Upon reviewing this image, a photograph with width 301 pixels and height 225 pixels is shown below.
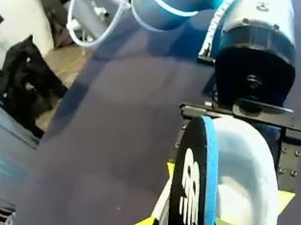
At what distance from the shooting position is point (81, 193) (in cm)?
25.7

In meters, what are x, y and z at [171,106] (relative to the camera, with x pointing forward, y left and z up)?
(0.287, -0.029, 0.009)

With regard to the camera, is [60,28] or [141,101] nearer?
[141,101]

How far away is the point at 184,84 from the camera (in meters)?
0.30

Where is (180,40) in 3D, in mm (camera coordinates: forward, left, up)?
(379, -53, 144)

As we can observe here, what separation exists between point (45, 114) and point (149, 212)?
1934mm

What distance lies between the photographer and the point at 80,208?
0.24 meters

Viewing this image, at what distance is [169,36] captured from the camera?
0.40 meters

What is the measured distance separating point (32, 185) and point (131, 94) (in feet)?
0.79

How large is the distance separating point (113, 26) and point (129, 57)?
0.07 metres

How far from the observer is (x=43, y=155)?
13.17 inches

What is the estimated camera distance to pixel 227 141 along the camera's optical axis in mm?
105

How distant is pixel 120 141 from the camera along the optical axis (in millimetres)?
284

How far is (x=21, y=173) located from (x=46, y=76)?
1.32 m

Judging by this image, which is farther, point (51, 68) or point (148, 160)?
point (51, 68)

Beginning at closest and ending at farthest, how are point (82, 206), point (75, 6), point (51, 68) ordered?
1. point (82, 206)
2. point (75, 6)
3. point (51, 68)

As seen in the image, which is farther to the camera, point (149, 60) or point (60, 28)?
point (60, 28)

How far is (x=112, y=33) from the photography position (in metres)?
0.50

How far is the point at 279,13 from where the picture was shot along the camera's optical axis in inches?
7.28

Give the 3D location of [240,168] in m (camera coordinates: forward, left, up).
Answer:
(0.110, -0.054, -0.033)

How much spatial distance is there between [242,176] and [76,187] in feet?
0.78

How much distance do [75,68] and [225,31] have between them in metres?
2.10

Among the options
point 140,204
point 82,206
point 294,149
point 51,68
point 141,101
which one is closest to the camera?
point 294,149
